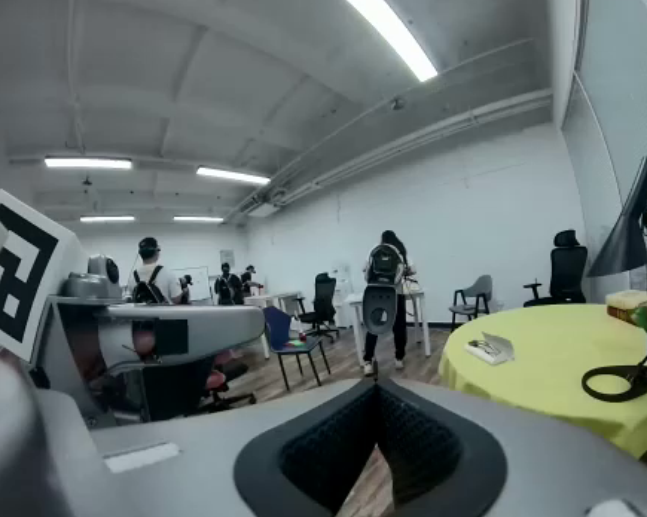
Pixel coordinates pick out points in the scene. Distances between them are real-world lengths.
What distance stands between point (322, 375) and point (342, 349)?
0.79m

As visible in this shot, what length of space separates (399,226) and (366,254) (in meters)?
0.82

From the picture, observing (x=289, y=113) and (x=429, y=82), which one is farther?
(x=289, y=113)

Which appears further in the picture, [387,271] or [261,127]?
[261,127]

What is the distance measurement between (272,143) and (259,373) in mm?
3760

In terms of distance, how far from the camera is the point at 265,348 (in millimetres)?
3279

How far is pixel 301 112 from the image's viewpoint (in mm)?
3460

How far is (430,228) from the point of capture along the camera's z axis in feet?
10.13

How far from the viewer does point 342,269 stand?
4.42 m

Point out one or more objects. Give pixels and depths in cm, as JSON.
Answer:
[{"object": "case", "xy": [490, 351], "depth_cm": 57.6}]

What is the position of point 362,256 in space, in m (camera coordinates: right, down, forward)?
(0.704, -0.041, 4.087)

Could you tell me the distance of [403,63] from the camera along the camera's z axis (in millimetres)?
2375

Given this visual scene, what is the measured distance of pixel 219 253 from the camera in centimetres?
655.8

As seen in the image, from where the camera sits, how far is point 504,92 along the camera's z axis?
1.93 meters

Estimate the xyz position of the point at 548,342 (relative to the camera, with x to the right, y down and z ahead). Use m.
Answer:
(0.773, 0.306, 0.511)

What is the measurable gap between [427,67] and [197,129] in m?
3.64

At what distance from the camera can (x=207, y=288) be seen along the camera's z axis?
6213 millimetres

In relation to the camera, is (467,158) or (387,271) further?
(467,158)
